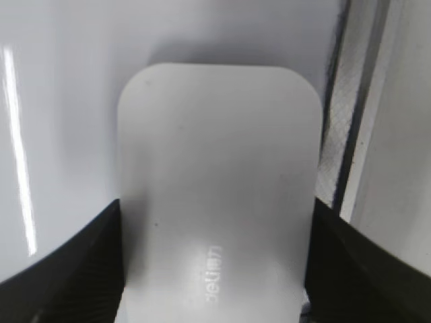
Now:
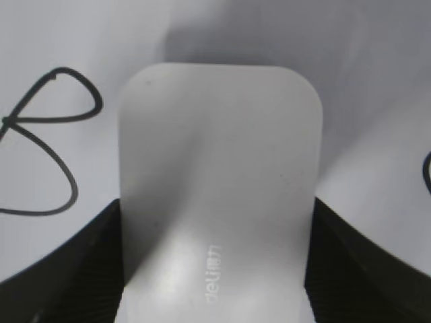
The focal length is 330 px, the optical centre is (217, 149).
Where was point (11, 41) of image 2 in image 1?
out of view
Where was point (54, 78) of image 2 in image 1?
out of view
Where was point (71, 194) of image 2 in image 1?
out of view
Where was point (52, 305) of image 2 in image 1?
on the gripper
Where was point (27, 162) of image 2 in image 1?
out of view
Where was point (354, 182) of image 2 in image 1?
out of view
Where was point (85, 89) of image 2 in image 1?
out of view
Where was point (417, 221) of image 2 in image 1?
out of view
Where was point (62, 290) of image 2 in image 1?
on the gripper
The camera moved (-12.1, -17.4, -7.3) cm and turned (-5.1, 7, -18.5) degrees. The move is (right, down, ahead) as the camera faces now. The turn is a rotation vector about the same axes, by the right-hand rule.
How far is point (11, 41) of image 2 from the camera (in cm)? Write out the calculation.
Match in image 1: out of view, so can't triangulate
Depth ≈ 13.8 cm
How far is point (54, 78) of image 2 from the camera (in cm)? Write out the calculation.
Match in image 1: out of view, so can't triangulate
Depth ≈ 14.3 cm
